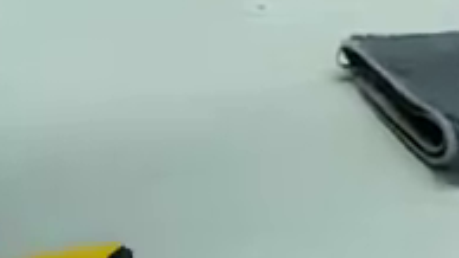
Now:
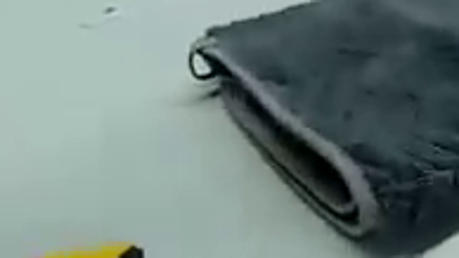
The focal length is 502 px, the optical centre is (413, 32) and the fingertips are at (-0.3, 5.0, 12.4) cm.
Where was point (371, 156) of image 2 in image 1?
out of view
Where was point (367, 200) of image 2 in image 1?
[453, 143]
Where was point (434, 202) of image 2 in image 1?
out of view
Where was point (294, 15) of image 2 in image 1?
[416, 39]
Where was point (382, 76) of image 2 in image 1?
out of view
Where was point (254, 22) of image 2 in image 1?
[386, 38]
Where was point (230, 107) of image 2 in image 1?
[362, 88]
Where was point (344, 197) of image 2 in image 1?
[436, 142]
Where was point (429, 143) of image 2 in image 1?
out of view
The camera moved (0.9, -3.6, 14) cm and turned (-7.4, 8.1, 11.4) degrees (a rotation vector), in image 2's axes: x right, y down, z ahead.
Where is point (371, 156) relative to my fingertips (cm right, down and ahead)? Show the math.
Match in image 1: out of view, so can't triangulate
Estimated depth ~ 19.3 cm
Right of the camera = (x - centre x) * depth / focal length = (371 - 413) * 19.3 / 502 = -1.6 cm
Down from the camera = (y - centre y) * depth / focal length = (156 - 32) * 19.3 / 502 = 4.8 cm
From the fingertips = (right, down, depth) - fingertips = (-1.6, 4.8, 19.3) - (-0.3, 5.0, 12.4) = (-1.3, -0.2, 6.9) cm
Is that point where the fingertips would close? no
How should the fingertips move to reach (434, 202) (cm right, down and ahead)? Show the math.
Match in image 1: out of view, so can't triangulate
Estimated depth ~ 18.9 cm
Right of the camera ~ 0.8 cm
Down from the camera ~ 6.7 cm
From the fingertips = (right, down, depth) - fingertips = (0.8, 6.7, 18.9) - (-0.3, 5.0, 12.4) = (1.1, 1.7, 6.5) cm
Is that point where the fingertips would close? no
